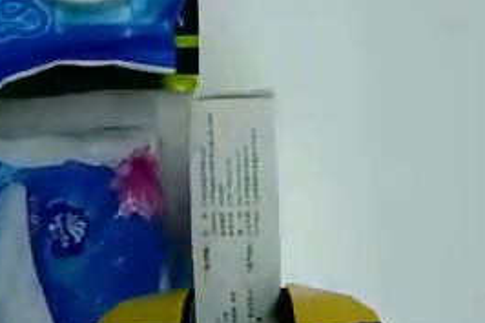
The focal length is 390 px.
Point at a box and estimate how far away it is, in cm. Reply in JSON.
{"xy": [232, 137], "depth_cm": 12.2}
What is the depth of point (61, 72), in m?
0.143
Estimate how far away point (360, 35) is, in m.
0.197
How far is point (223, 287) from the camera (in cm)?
11.2
